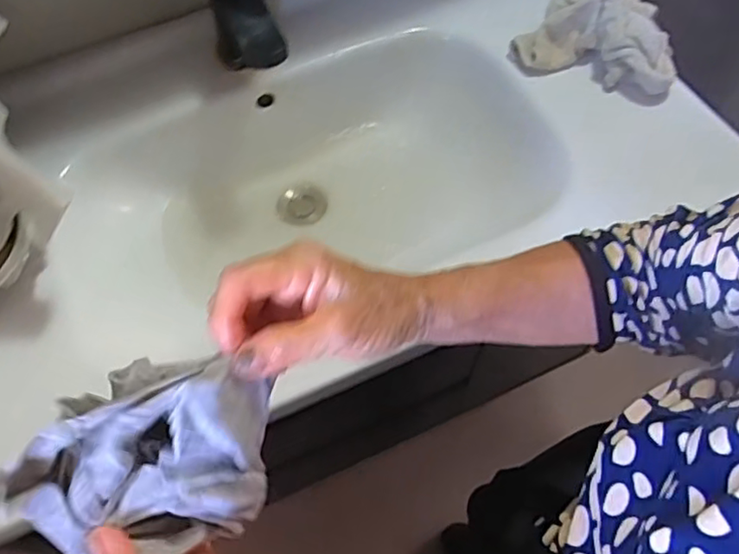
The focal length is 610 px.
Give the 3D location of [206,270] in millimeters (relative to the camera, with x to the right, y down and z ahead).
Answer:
(-188, -9, 685)

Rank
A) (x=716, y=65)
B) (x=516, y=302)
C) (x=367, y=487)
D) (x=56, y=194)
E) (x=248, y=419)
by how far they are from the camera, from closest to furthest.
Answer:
1. (x=248, y=419)
2. (x=516, y=302)
3. (x=56, y=194)
4. (x=367, y=487)
5. (x=716, y=65)

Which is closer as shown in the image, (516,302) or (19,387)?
(516,302)

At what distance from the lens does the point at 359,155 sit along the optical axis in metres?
0.746

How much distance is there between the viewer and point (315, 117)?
712 millimetres

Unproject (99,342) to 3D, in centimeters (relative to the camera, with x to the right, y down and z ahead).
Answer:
(-25.9, 6.3, 57.0)

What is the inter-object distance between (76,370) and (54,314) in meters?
0.056

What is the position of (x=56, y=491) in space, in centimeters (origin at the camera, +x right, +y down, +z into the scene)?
(-15.4, 10.5, 29.5)

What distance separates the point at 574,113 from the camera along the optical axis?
0.677m

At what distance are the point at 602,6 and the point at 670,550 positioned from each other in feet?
1.856

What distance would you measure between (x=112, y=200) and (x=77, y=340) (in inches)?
6.09

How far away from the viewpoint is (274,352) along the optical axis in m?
0.299

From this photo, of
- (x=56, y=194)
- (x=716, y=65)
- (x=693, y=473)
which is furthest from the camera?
(x=716, y=65)

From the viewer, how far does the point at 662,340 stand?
40.2cm

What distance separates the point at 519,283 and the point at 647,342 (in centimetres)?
10.4

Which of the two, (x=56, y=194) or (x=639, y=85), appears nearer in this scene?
(x=56, y=194)

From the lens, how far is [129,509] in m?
0.303

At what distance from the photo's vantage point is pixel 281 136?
2.345 ft

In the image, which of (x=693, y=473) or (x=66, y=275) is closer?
(x=693, y=473)

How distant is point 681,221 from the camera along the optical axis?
38.1cm

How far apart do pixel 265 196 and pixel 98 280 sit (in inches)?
8.83

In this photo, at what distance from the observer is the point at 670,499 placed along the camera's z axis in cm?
27.6

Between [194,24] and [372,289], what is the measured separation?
0.494 metres
